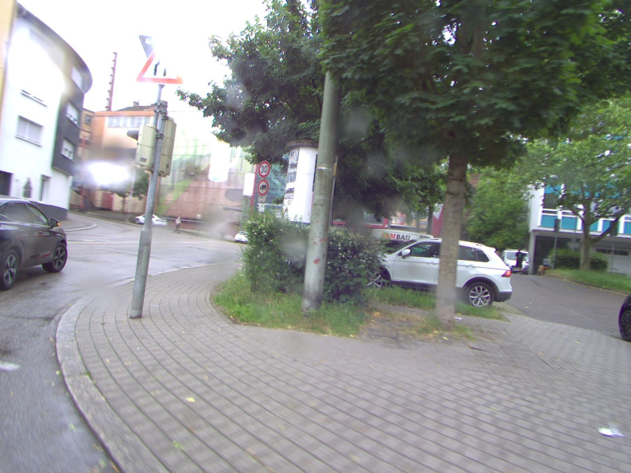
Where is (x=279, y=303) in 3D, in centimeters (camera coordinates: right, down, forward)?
(-63, 114, 687)

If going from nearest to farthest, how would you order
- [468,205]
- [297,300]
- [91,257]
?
[468,205] < [297,300] < [91,257]

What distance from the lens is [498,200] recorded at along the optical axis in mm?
39904

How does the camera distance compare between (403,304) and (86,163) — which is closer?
(403,304)

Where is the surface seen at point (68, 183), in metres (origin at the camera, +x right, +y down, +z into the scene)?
(-20.94, -4.33, 33.03)

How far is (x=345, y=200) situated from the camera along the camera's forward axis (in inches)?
408

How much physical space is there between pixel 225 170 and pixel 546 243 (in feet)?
142

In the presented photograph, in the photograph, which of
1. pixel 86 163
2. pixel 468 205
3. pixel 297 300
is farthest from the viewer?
pixel 86 163

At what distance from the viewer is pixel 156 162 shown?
5.77 meters

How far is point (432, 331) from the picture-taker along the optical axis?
5912 mm

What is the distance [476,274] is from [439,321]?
433 cm

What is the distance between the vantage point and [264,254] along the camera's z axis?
723cm

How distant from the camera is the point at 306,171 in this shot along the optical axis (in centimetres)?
906

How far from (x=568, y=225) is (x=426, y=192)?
3141cm

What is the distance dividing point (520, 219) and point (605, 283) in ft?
81.5

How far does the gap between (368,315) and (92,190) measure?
70.6 m

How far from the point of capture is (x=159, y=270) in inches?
484

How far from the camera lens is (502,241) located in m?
39.3

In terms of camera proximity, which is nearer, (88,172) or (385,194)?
(385,194)

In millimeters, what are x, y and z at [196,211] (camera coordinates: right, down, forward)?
(-17847, -3563, 58616)

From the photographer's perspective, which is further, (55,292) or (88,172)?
(88,172)

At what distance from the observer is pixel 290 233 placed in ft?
23.1

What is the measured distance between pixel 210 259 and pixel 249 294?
10.8m
